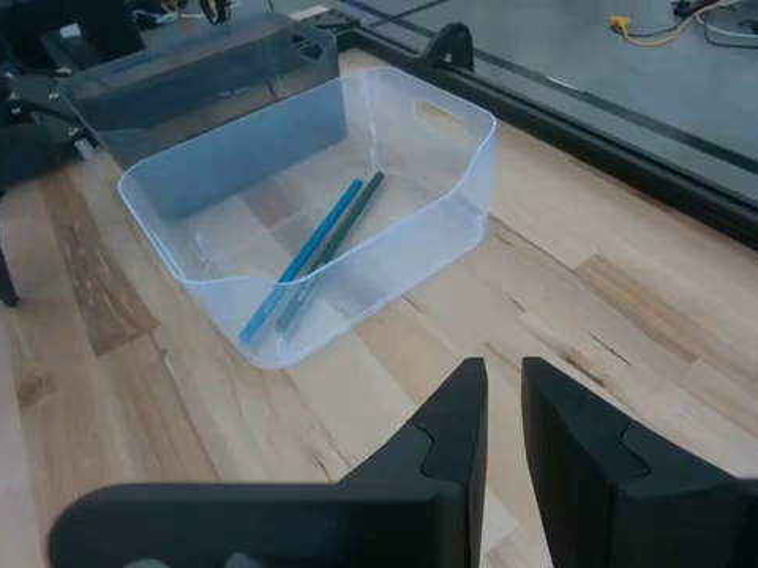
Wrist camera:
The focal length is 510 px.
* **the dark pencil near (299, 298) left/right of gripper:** left
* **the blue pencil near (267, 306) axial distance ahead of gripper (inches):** 5.5
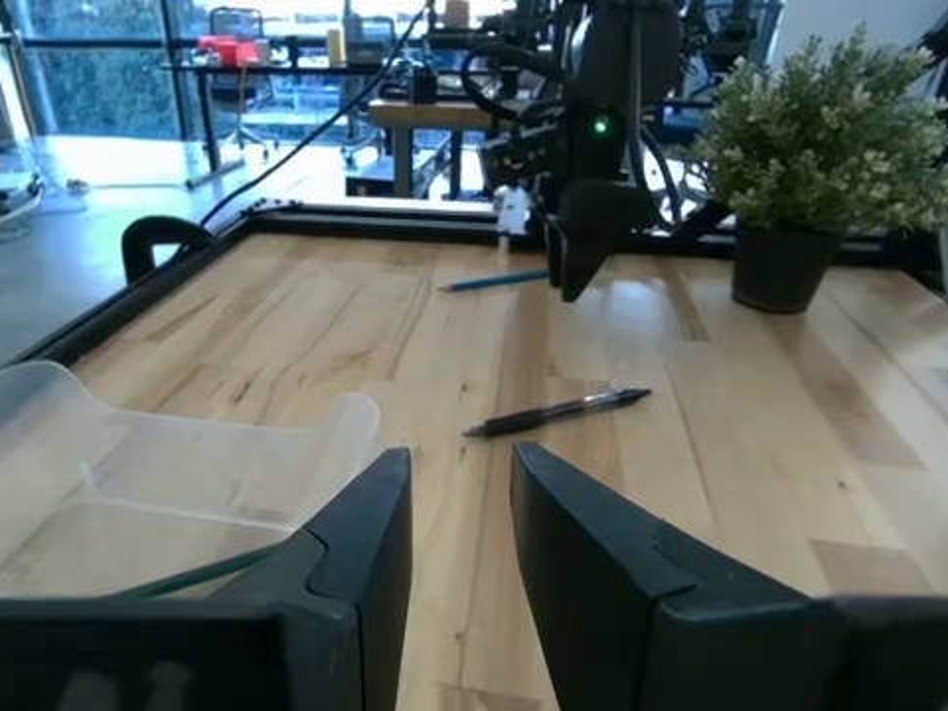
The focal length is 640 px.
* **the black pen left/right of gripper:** right
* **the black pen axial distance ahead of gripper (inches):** 11.0
